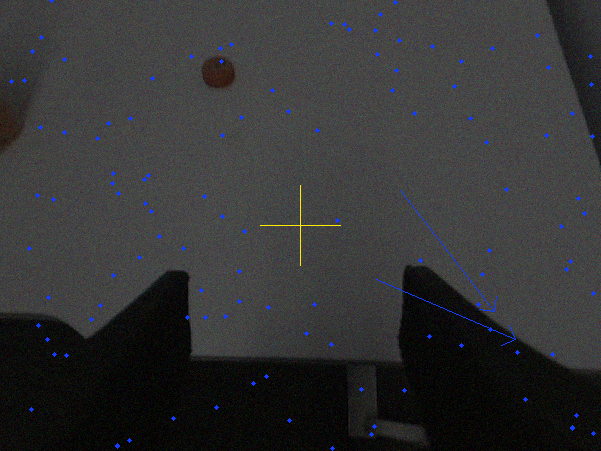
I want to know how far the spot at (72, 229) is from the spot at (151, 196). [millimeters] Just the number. 62
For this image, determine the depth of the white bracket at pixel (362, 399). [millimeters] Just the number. 887
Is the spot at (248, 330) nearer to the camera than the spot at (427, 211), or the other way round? spot at (248, 330)
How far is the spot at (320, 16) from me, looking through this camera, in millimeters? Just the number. 465
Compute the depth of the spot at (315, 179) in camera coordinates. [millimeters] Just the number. 382
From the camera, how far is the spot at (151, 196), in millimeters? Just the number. 367
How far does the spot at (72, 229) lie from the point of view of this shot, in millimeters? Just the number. 350
